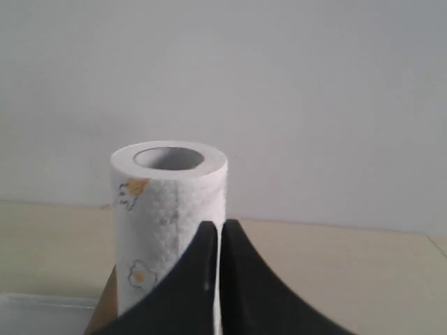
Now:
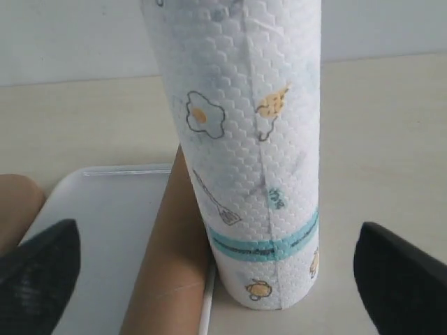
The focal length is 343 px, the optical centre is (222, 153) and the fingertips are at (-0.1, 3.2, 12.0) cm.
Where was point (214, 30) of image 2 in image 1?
[159, 229]
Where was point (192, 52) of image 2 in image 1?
[143, 238]
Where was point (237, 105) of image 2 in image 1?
[167, 273]
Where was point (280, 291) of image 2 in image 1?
out of view
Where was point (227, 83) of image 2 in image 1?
[162, 259]
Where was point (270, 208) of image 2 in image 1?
out of view
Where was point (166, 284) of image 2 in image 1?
out of view
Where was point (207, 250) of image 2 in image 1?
out of view
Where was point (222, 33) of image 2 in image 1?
[164, 231]
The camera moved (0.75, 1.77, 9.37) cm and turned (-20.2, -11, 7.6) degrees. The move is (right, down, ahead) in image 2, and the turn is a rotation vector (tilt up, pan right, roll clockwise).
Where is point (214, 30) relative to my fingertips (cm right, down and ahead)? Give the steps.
Same point in image 1: (159, 229)
Lens distortion: small
With the camera's turn undone = (159, 229) rotated by (20.2, 11, -7.6) degrees = (229, 109)
Parallax in y = 109 - 30 = 79 px
Pixels from centre = 109 - 153 = -44 px
Depth = (focal length * move down - pixels from centre * move ahead) / parallax = (343 * 1.77 - (-44) * 9.37) / 79 = (607.11 - (-412.28)) / 79 = 1019.39 / 79 = 12.9 cm
Right of the camera = (x - centre x) * depth / focal length = (214 - 222) * 12.9 / 343 = -0.3 cm
Down from the camera = (y - centre y) * depth / focal length = (30 - 153) * 12.9 / 343 = -4.6 cm
Offset = (right, down, depth) - fingertips = (-0.3, -4.6, 12.9) - (-0.1, 3.2, 12.0) = (-0.2, -7.8, 0.9) cm
Between the fingers? no
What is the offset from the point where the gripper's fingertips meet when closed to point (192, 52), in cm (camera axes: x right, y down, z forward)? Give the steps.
Same point in image 1: (143, 238)
Lens distortion: small
With the camera's turn undone = (143, 238) rotated by (20.2, 11, -7.6) degrees = (215, 120)
Parallax in y = 120 - 52 = 68 px
Pixels from centre = 120 - 153 = -33 px
Depth = (focal length * move down - pixels from centre * move ahead) / parallax = (343 * 1.77 - (-33) * 9.37) / 68 = (607.11 - (-309.21)) / 68 = 916.32 / 68 = 13.5 cm
Right of the camera = (x - centre x) * depth / focal length = (192 - 222) * 13.5 / 343 = -1.2 cm
Down from the camera = (y - centre y) * depth / focal length = (52 - 153) * 13.5 / 343 = -4.0 cm
Offset = (right, down, depth) - fingertips = (-1.2, -4.0, 13.5) - (-0.1, 3.2, 12.0) = (-1.1, -7.2, 1.5) cm
Between the fingers? no
